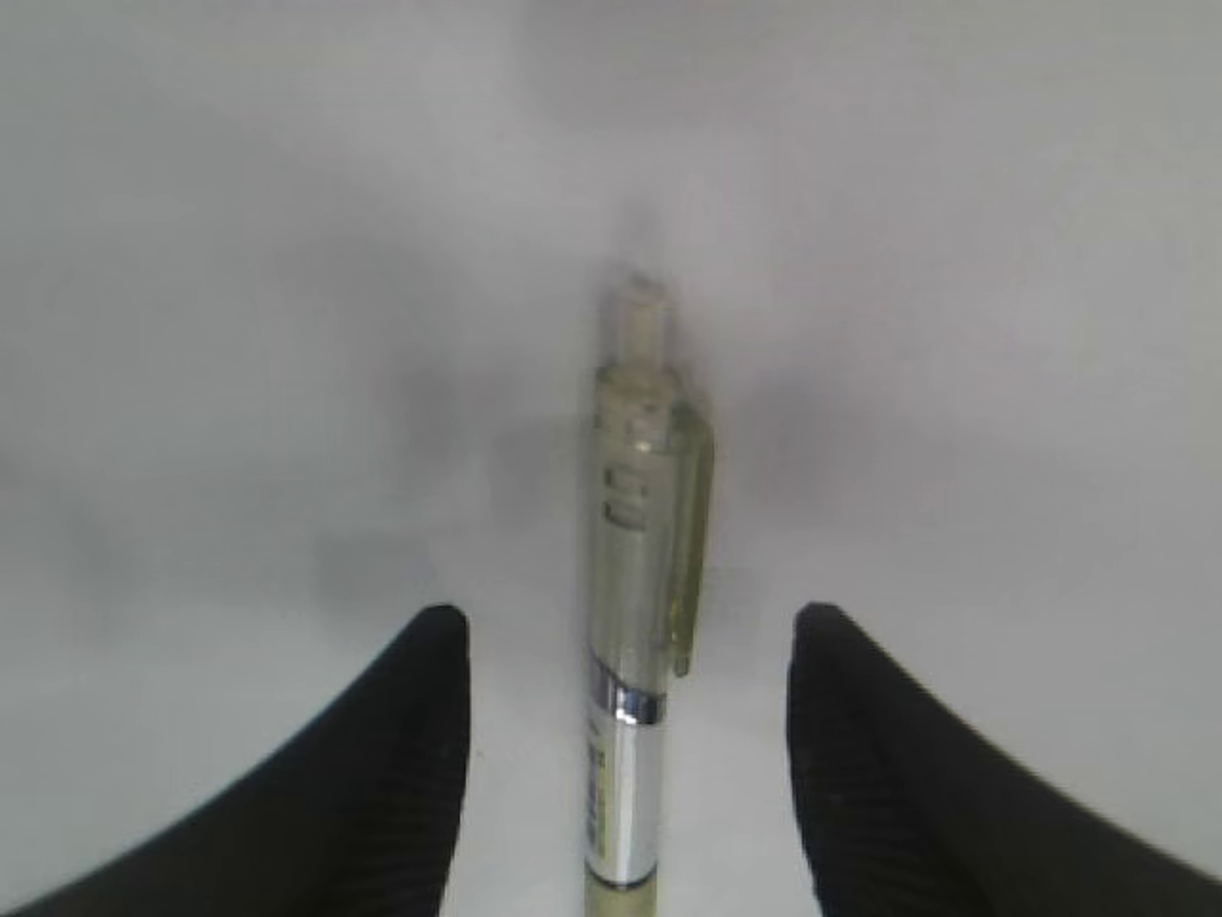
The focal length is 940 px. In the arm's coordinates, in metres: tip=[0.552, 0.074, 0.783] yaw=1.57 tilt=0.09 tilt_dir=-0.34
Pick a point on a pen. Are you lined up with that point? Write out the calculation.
Pen: at (640, 633)
Going straight down, the gripper lands at: (630, 634)
Gap right in the image ≈ 0.001 m
Gap up in the image ≈ 0.000 m
Image right, in the arm's axes = (cos(yaw), sin(yaw)) = (cos(1.57), sin(1.57)) = (0.001, 1.000)
Image up, in the arm's axes = (-sin(yaw), cos(yaw)) = (-1.000, 0.001)
Move = gap right × image right + gap up × image up = 0.001 × (0.001, 1.000) + 0.000 × (-1.000, 0.001) = (0.000, 0.001) m
New position = tip + move = (0.552, 0.074) + (0.000, 0.001) = (0.552, 0.075) m
Distance to move = √(0.000² + 0.001²) = 0.001 m
Lined up (within 0.02 m)? 0.001 < 0.02, so yes
